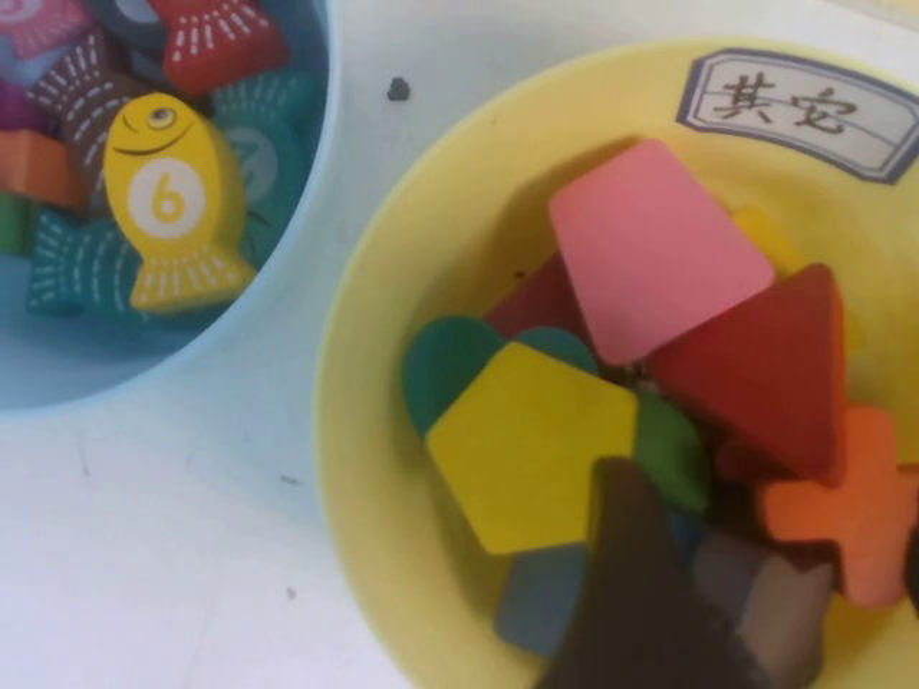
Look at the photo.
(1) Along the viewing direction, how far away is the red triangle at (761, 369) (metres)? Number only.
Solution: 0.150
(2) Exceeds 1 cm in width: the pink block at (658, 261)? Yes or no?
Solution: yes
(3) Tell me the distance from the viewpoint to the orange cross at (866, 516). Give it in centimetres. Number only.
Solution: 15.0
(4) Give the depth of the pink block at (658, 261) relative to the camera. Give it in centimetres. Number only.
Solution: 15.7
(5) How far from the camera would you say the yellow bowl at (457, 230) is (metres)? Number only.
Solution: 0.160
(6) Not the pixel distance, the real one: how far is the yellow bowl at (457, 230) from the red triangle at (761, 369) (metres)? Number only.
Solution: 0.059
